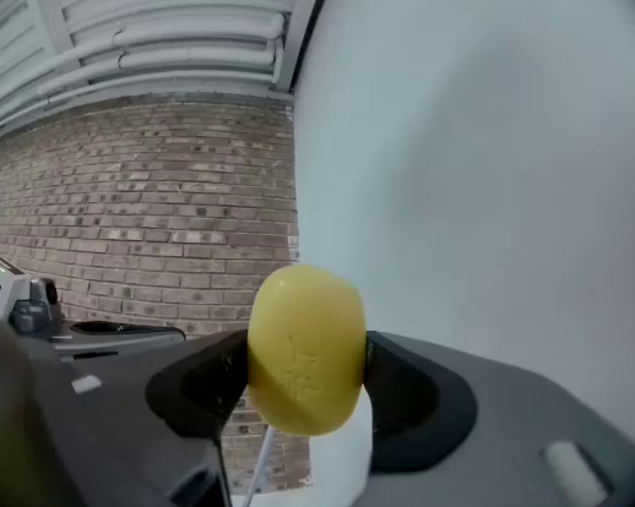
**Quick sanity check: the spot at 232,202 more than 1.7m out from the camera? Return JSON.**
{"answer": false}

**Does the spot at 452,158 appear closer to the camera than the yellow soap at pixel 308,353 in this picture? Return JSON.**
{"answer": false}

**Distance from camera: which is greater, the spot at 308,404 or the spot at 158,156? Return JSON.**
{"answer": "spot at 158,156"}

**Guess how far the spot at 313,298 is from the lens. Answer in meters. Return JSON.**
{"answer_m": 0.080}

**Which one is farther, camera-wise: the spot at 264,278 or the spot at 243,147? Return JSON.**
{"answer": "spot at 243,147"}

**Now find how far the spot at 264,278 is from the spot at 308,404. Answer in meters. Return JSON.**
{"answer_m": 0.655}

